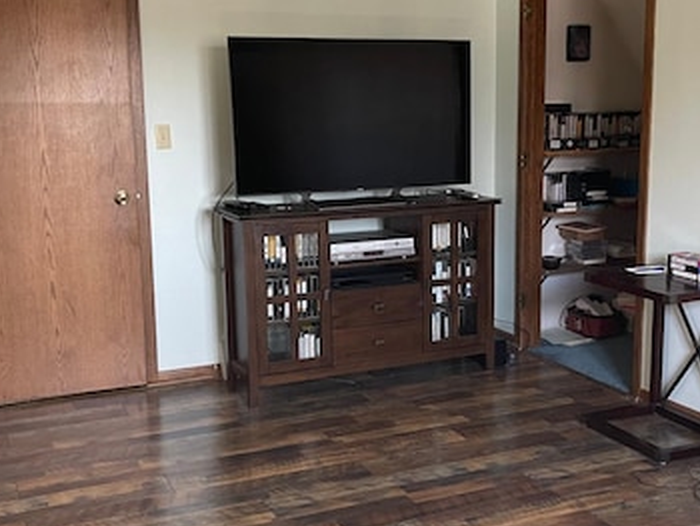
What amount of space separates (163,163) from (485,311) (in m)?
1.68

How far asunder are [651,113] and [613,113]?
121 centimetres

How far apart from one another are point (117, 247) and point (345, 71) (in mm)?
1314

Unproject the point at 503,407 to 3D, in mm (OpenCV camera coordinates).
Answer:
(672, 631, 4068)

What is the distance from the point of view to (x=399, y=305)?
4.34 metres

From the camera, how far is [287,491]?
10.7ft

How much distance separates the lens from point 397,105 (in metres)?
4.39

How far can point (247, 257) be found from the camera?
4.03 meters

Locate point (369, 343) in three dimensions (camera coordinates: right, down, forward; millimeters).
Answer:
(90, 370, 4317)

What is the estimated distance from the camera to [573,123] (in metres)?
4.93

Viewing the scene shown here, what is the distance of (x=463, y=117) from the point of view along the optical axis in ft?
14.8

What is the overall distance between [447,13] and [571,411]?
7.01 feet

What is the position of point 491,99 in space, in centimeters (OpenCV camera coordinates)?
(76, -88, 498)

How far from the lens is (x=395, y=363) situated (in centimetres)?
440

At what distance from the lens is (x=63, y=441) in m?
3.79

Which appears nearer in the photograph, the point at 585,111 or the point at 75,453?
the point at 75,453

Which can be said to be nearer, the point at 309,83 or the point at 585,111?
the point at 309,83

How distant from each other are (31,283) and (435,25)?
2.34 m

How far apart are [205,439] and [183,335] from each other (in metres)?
0.84

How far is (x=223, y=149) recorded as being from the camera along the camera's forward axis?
4.42 metres
